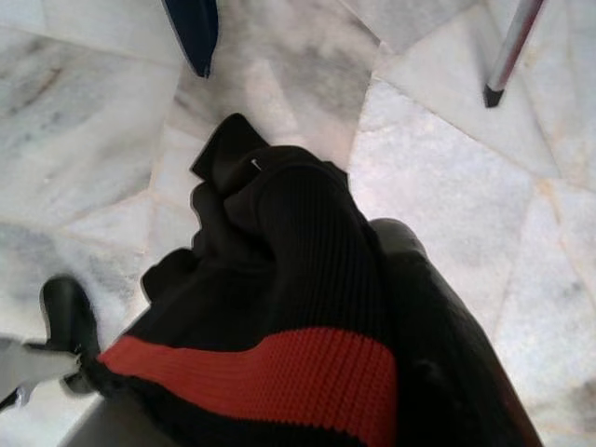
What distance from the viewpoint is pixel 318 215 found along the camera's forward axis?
74mm

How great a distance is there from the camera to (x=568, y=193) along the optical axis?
2.149 ft

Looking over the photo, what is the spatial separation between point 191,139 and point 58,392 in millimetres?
466

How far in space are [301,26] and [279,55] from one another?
6.1cm

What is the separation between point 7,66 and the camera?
61.4 cm

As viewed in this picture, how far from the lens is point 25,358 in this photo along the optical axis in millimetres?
466

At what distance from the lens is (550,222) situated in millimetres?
654

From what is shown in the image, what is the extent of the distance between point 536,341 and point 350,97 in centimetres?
52.9

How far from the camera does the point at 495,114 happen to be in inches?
25.46

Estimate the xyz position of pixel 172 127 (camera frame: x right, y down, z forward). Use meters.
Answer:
(-0.208, -0.155, 0.620)

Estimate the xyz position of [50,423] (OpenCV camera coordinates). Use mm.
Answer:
(-404, 328, 615)

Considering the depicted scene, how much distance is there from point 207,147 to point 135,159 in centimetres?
12.0

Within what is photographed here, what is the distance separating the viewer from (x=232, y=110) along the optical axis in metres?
0.623

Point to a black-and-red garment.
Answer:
(271,306)

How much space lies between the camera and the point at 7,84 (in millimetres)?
614
